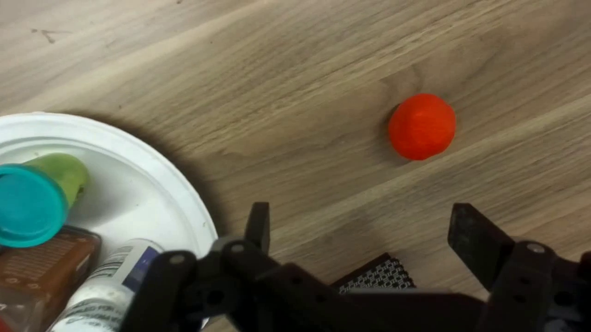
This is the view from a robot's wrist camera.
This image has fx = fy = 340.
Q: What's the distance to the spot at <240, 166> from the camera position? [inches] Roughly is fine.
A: 10 inches
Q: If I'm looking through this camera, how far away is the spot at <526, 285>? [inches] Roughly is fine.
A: 4 inches
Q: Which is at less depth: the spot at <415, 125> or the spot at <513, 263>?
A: the spot at <513, 263>
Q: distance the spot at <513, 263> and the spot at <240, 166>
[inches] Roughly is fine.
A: 8 inches
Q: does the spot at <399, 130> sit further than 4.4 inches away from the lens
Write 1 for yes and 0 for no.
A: 1
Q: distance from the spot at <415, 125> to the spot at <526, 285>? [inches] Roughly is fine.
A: 6 inches
